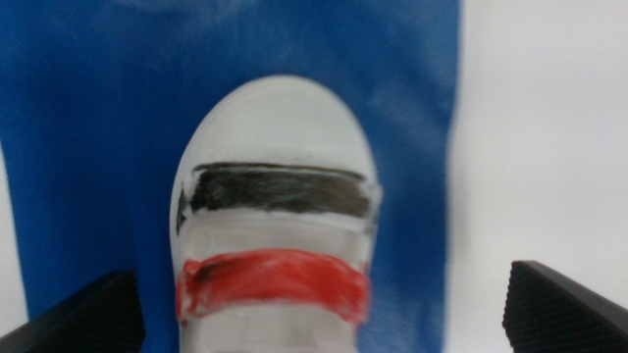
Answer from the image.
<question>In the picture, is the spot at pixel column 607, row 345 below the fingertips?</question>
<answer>Yes</answer>
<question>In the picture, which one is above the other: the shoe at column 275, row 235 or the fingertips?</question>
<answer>The shoe at column 275, row 235</answer>
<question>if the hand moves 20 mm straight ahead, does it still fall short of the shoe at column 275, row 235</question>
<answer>No</answer>
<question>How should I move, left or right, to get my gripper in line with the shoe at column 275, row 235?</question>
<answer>Left</answer>
